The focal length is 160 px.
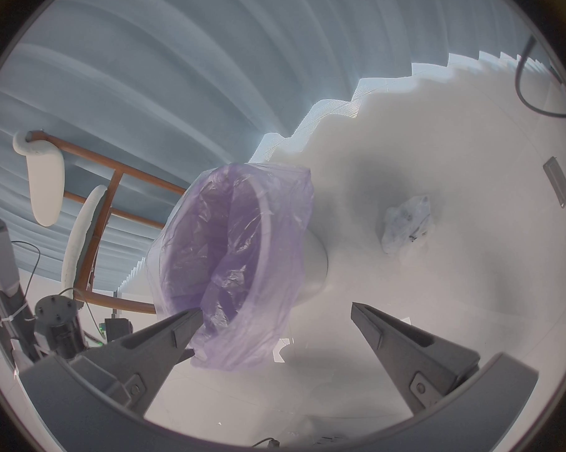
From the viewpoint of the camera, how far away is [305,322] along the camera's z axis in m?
0.323

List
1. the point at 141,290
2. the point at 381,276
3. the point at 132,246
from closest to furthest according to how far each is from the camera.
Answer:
1. the point at 381,276
2. the point at 132,246
3. the point at 141,290

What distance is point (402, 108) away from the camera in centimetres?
31.8

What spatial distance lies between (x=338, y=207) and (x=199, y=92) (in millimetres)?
485

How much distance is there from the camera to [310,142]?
457mm

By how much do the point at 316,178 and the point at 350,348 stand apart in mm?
400

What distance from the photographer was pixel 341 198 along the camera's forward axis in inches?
14.17

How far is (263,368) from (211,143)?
66.4 cm

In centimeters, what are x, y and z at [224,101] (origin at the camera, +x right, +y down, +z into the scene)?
(-17.4, -37.8, 39.9)

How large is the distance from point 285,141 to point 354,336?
0.582 m

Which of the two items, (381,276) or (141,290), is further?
(141,290)

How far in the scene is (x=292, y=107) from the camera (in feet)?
1.399

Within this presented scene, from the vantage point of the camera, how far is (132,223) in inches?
25.31

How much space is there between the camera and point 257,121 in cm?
48.9

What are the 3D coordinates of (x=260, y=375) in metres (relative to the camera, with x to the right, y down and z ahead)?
(-0.059, 0.405, 0.334)

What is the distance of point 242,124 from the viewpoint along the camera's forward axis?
47.7 cm

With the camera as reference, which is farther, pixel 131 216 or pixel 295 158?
pixel 131 216

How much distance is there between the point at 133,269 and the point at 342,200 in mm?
1962

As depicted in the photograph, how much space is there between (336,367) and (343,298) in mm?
154

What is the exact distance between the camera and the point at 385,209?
0.299 metres

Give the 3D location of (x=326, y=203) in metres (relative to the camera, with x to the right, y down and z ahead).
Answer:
(0.103, -0.054, 0.378)

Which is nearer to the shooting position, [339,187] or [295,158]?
[339,187]

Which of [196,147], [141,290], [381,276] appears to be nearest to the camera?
[381,276]
